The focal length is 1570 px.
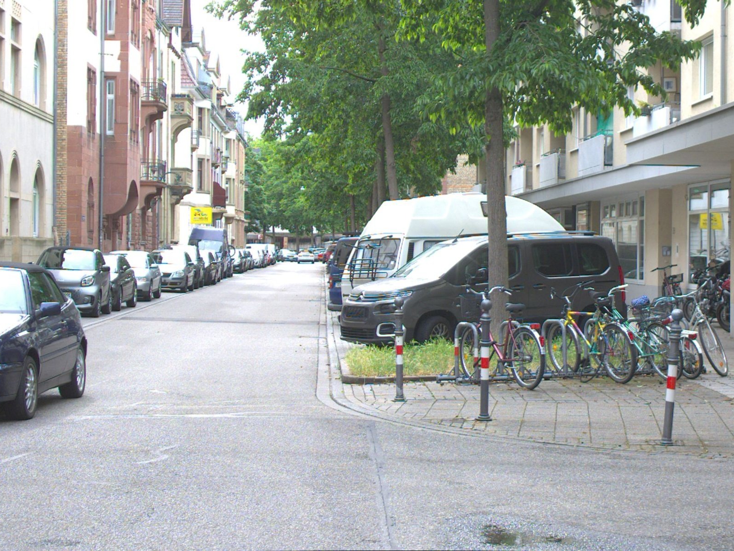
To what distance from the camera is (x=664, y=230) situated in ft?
127

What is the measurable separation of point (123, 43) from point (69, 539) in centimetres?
5104

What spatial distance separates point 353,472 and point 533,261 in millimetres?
13061

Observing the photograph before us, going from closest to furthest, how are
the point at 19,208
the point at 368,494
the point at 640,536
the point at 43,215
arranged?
the point at 640,536 < the point at 368,494 < the point at 19,208 < the point at 43,215

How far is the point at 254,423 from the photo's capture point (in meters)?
13.2

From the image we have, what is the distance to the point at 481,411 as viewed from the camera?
1453 cm

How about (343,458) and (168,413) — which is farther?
(168,413)

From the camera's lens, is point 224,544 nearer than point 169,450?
Yes

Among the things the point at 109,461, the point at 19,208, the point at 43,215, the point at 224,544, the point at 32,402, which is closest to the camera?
the point at 224,544

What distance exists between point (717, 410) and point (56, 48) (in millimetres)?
34702

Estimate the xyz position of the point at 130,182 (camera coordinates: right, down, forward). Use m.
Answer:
(-8.63, -3.38, 57.57)

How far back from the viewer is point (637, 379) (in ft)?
56.6

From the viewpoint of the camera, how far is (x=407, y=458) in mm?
11052

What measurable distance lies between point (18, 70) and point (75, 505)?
108ft

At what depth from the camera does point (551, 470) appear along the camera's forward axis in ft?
35.0

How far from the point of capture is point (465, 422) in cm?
1361

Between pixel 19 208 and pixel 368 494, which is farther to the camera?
pixel 19 208

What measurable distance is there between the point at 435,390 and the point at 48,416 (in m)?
4.30

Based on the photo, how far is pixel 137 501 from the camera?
9.00 metres

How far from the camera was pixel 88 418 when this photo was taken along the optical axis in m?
13.9

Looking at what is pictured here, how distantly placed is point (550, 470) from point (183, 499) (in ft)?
9.23

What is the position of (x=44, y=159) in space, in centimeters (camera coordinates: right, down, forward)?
(-902, -322, 4408)

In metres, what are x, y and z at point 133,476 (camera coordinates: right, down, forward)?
(-1.49, 1.28, 10.06)
